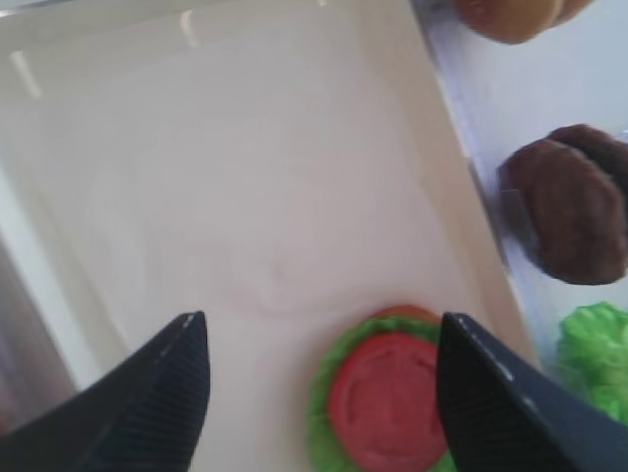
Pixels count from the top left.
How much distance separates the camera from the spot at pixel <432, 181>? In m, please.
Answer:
Around 0.321 m.
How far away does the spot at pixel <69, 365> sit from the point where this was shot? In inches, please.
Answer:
It's roughly 10.4 in from the lens.
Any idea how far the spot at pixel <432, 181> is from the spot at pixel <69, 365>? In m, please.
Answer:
~0.232 m
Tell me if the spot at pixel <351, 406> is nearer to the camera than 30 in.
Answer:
Yes
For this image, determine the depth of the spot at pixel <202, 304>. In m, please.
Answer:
It's roughly 0.284 m from the lens.
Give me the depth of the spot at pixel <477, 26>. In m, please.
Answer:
It's about 0.293 m away.
